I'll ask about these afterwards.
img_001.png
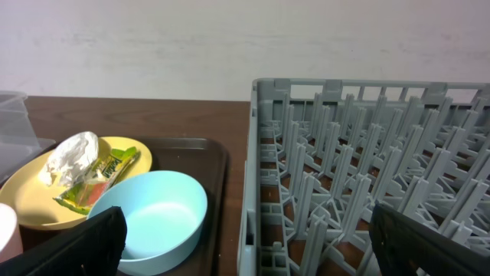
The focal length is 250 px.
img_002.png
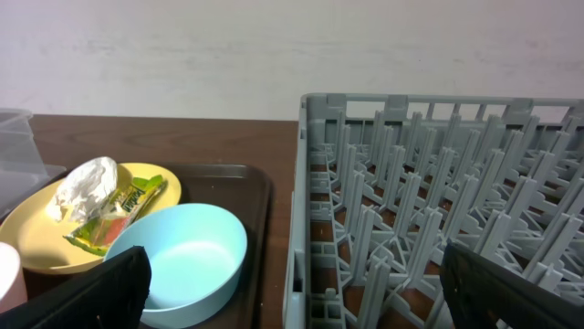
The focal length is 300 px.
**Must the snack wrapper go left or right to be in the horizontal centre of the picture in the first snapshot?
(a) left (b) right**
(b) right

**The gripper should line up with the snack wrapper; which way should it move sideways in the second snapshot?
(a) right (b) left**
(b) left

